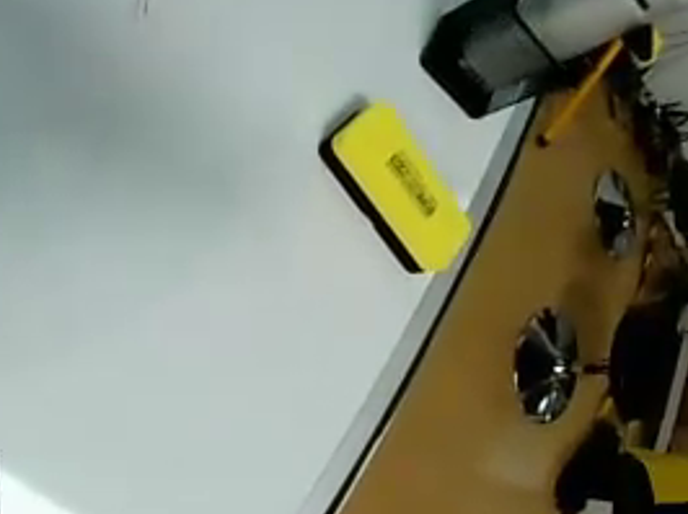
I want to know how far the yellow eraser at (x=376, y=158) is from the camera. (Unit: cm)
The camera is separated from the yellow eraser at (x=376, y=158) by 32.7 cm.
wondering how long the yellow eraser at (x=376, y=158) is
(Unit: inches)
Along its longest axis, the yellow eraser at (x=376, y=158) measures 4.3 in.
